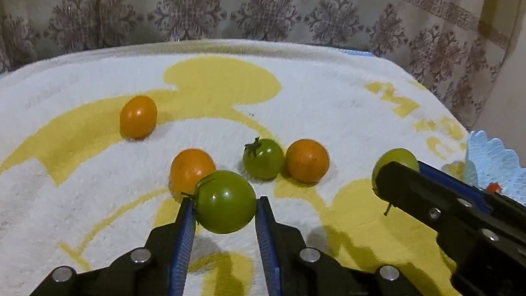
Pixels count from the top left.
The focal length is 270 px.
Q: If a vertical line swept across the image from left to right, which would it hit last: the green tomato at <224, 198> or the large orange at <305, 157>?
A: the large orange
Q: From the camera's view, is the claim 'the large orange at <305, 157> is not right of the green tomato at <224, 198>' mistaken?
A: yes
